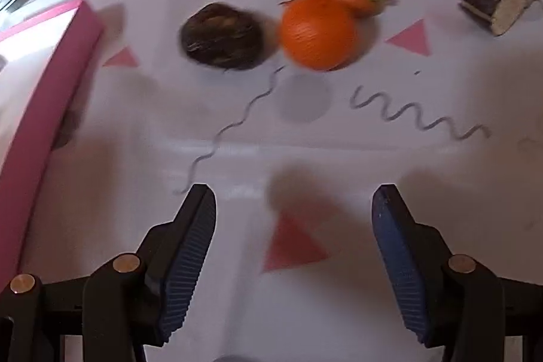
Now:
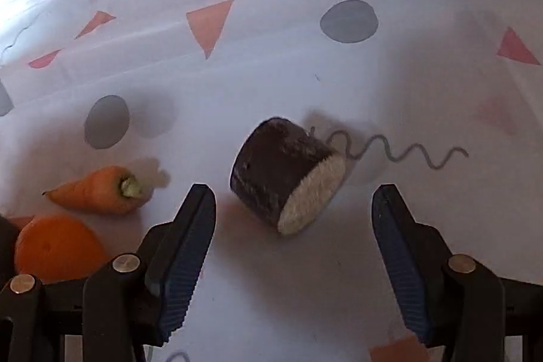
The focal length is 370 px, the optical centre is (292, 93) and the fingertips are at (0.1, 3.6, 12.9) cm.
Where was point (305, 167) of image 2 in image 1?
out of view
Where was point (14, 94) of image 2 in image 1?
out of view
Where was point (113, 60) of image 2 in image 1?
out of view
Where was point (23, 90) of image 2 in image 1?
out of view
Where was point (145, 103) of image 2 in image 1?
out of view
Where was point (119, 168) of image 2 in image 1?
out of view
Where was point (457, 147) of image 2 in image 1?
out of view
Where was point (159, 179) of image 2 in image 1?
[389, 1]
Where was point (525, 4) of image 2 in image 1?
out of view
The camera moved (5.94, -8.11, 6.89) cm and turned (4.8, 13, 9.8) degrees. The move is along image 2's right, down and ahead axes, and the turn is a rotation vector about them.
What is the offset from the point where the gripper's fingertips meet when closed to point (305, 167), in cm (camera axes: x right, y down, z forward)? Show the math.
Same point in image 1: out of view, so can't triangulate
Depth by eye ≈ 11.4 cm
Right of the camera = (x − centre x) × depth ÷ focal length = (305 − 292) × 11.4 ÷ 370 = 0.4 cm
Down from the camera = (y − centre y) × depth ÷ focal length = (167 − 93) × 11.4 ÷ 370 = 2.3 cm
Offset = (right, down, depth) − fingertips = (0.4, 2.3, 11.4) − (0.1, 3.6, 12.9) = (0.3, -1.3, -1.5) cm
Between the fingers? maybe
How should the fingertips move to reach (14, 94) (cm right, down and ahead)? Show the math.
Same point in image 1: out of view, so can't triangulate
Depth by eye ≈ 18.8 cm
Right of the camera ≈ -17.8 cm
Down from the camera ≈ 0.1 cm
Offset = (right, down, depth) − fingertips = (-17.8, 0.1, 18.8) − (0.1, 3.6, 12.9) = (-17.9, -3.5, 5.9) cm
Between the fingers? no
